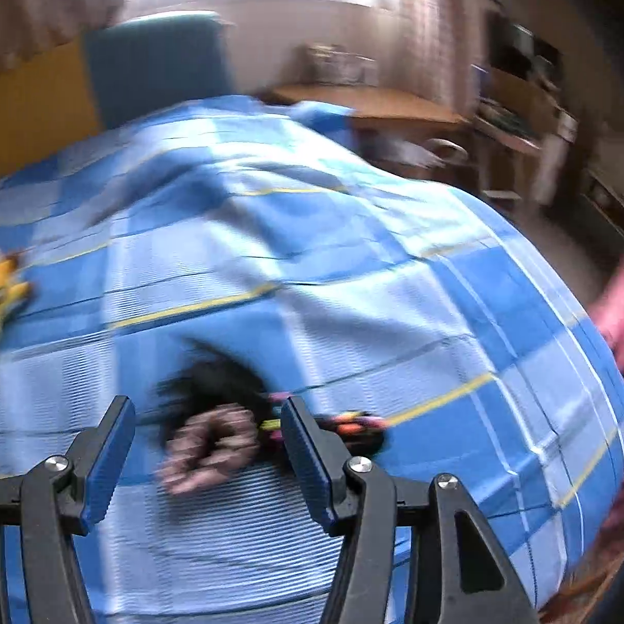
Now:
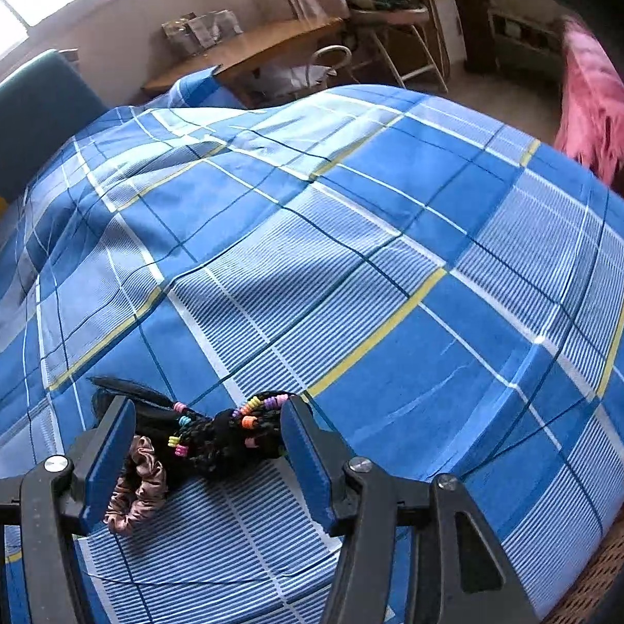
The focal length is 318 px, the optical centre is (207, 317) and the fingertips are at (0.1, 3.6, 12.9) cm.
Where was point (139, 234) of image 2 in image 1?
[257, 226]
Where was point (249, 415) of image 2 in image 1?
[349, 423]
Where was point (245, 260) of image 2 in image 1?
[353, 297]
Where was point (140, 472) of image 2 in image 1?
[229, 443]
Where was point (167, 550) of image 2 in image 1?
[216, 524]
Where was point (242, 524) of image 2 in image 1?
[301, 514]
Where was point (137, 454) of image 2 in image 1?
[226, 426]
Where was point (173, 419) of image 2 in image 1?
[269, 405]
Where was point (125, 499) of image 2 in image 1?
[190, 464]
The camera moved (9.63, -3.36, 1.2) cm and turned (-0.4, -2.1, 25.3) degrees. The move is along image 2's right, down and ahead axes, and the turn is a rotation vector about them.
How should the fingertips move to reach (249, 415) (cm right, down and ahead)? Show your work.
Match in image 1: (349, 423)
Lens distortion: too large to triangulate
Estimated depth ≈ 17.2 cm
Right of the camera ≈ 2.4 cm
Down from the camera ≈ 5.5 cm
From the fingertips = (right, down, depth) - fingertips = (2.4, 5.5, 17.2) - (0.1, 3.6, 12.9) = (2.3, 1.9, 4.3) cm
Between the fingers? no
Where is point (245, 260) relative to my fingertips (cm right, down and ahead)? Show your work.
Match in image 1: (353, 297)
Lens distortion: too large to triangulate
Estimated depth ≈ 26.1 cm
Right of the camera = (x - centre x) · depth / focal length = (245 - 207) · 26.1 / 318 = 3.1 cm
Down from the camera = (y - centre y) · depth / focal length = (260 - 317) · 26.1 / 318 = -4.7 cm
From the fingertips = (right, down, depth) - fingertips = (3.1, -4.7, 26.1) - (0.1, 3.6, 12.9) = (3.0, -8.3, 13.2) cm
Between the fingers? no
